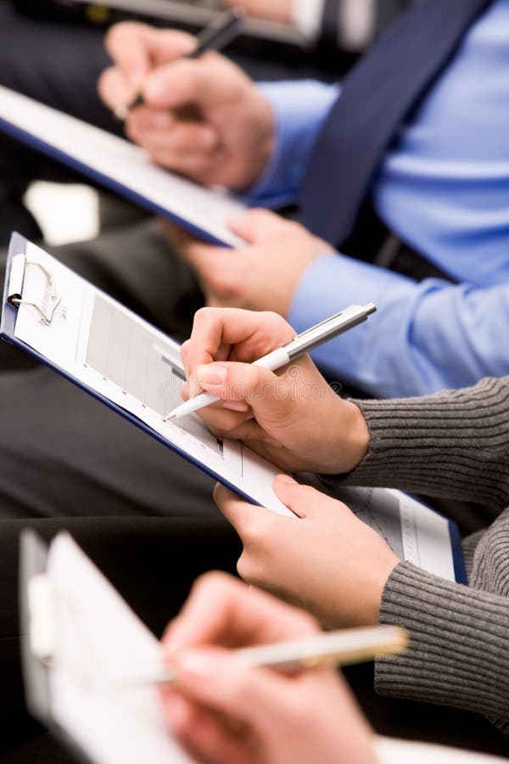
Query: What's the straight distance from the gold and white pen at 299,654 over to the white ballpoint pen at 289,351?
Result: The distance is about 8.6 in.
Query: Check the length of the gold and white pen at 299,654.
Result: 4.4 in, roughly.
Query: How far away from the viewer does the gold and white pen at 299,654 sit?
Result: Approximately 18.3 in.
